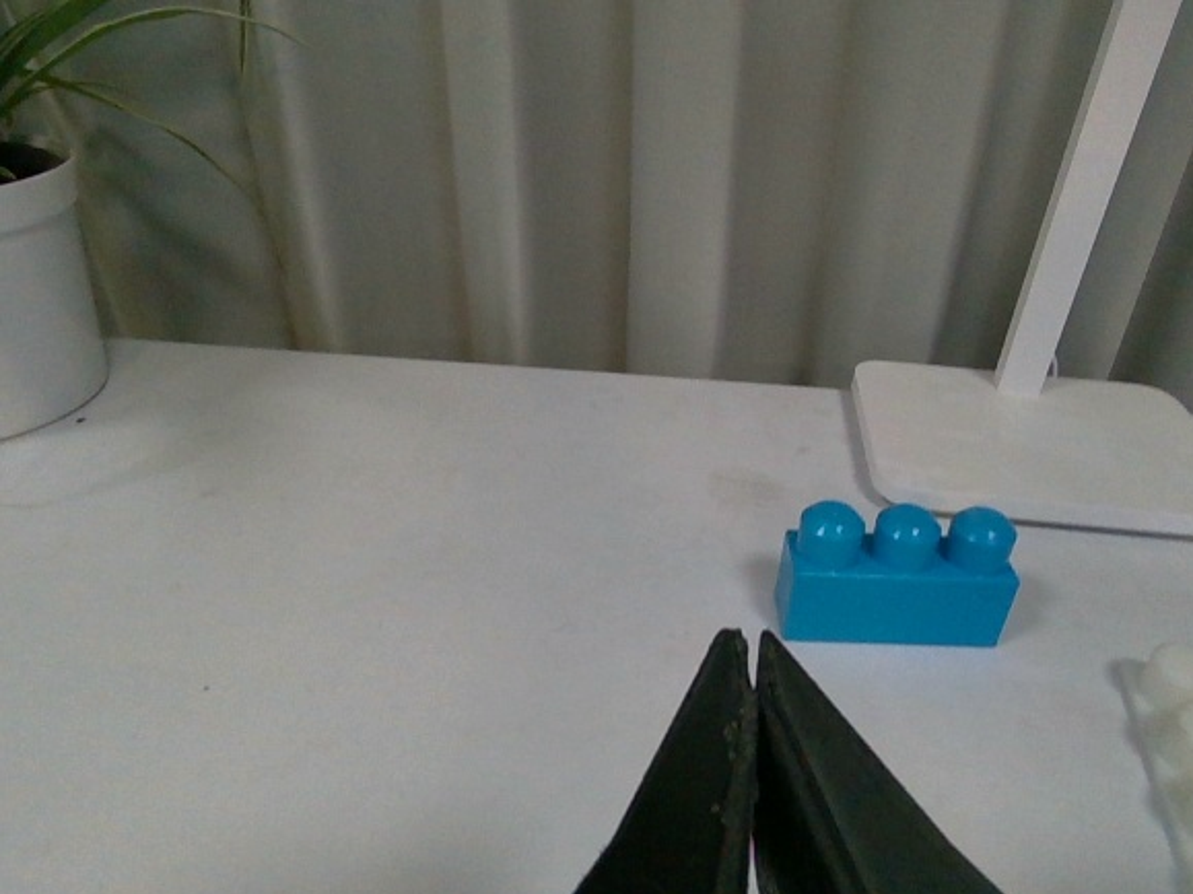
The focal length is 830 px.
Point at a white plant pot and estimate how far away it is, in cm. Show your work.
Location: (52, 351)
Edges: (53, 169), (53, 421)
Apparent size = 421 - 169 = 252 px
Actual size ≈ 14.0 cm
Distance = focal length · actual size / apparent size = 830 · 14.0 / 252 = 46.1 cm
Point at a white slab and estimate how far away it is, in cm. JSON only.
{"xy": [1093, 454], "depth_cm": 47.8}
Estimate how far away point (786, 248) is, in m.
0.614
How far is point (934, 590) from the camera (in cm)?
34.1
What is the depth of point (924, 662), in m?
0.352
